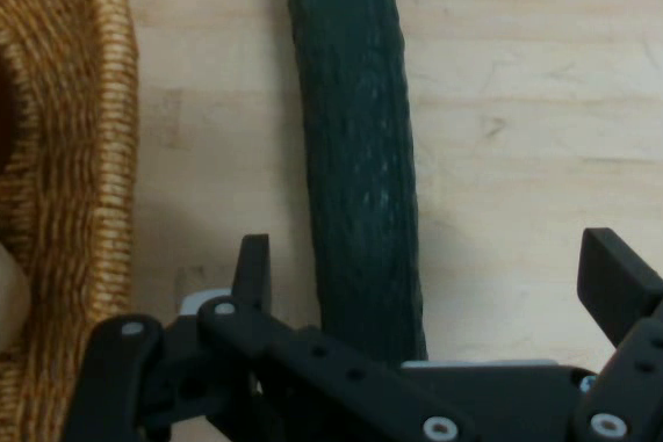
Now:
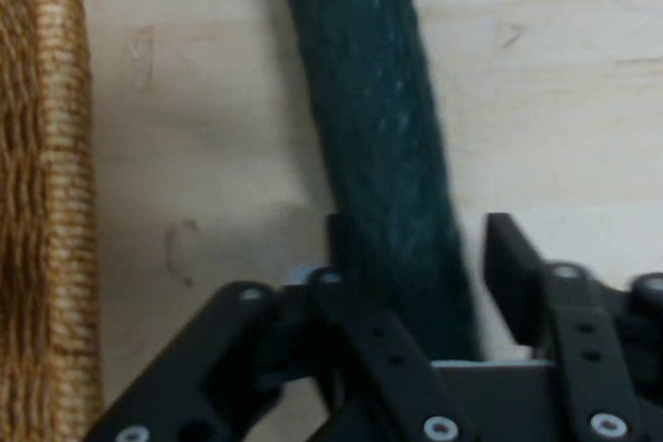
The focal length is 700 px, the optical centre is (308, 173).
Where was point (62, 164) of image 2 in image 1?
[112, 220]
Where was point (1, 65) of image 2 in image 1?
[44, 113]
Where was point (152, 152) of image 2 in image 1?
[170, 202]
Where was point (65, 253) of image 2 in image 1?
[108, 297]
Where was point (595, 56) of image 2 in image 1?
[564, 153]
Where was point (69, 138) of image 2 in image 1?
[120, 198]
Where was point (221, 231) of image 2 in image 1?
[225, 278]
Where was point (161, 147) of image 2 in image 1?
[179, 198]
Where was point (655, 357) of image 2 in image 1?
hidden
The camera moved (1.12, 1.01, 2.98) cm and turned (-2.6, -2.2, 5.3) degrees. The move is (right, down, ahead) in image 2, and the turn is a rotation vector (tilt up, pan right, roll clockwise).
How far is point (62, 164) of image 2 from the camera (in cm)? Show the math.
Same point in image 1: (112, 220)
Lens distortion: small
Without the rotation = (112, 220) rotated by (2.6, 2.2, -5.3) degrees = (145, 204)
Shift in x = 145 − 62 = 83 px
Pixels from centre = 145 − 308 = -163 px
Depth = (focal length × move right − pixels from centre × move ahead) / shift = (700 × 1.12 − (-163) × 2.98) / 83 = (784 − (-485.74)) / 83 = 1269.74 / 83 = 15.3 cm
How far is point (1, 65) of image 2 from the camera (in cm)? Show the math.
Same point in image 1: (44, 113)
Lens distortion: small
Without the rotation = (44, 113) rotated by (2.6, 2.2, -5.3) degrees = (67, 105)
Shift in x = 67 − 1 = 66 px
Pixels from centre = 67 − 308 = -241 px
Depth = (focal length × move right − pixels from centre × move ahead) / shift = (700 × 1.12 − (-241) × 2.98) / 66 = (784 − (-718.18)) / 66 = 1502.18 / 66 = 22.8 cm
